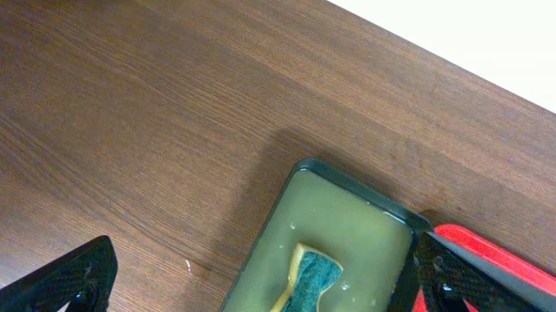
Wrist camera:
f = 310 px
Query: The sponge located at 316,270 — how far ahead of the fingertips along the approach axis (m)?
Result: 0.17 m
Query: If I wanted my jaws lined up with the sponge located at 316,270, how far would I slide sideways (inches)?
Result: right: 2 in
